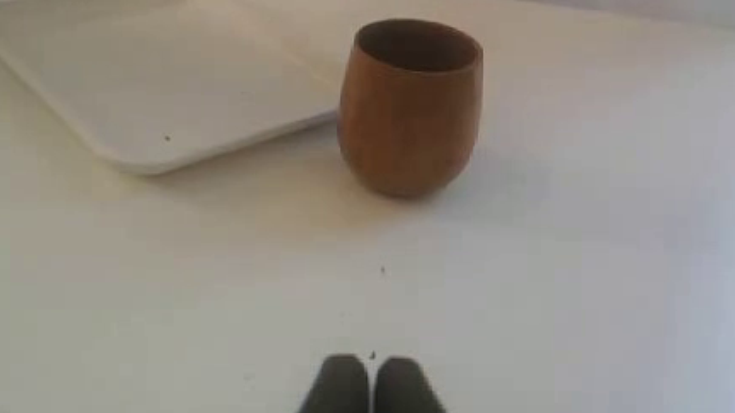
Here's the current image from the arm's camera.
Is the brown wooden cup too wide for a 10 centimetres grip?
Nope.
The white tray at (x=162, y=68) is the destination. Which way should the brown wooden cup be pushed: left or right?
left
